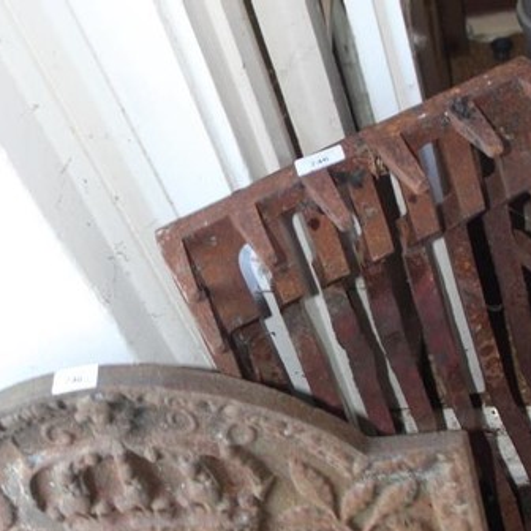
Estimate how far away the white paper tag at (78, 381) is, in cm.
125.4
